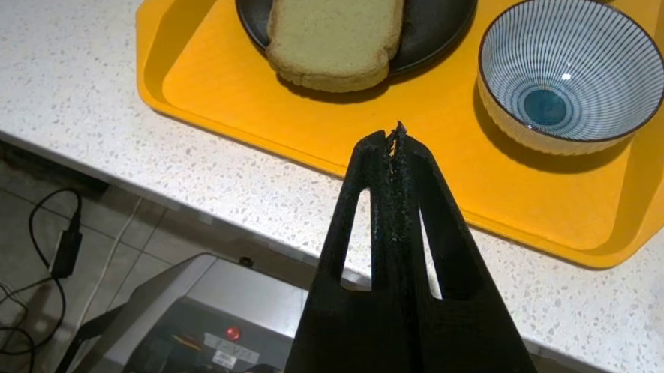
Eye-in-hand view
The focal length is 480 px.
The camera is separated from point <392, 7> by 37.4 centimetres.
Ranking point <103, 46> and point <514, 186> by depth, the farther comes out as point <103, 46>.
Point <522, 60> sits 34.4 centimetres from the camera.
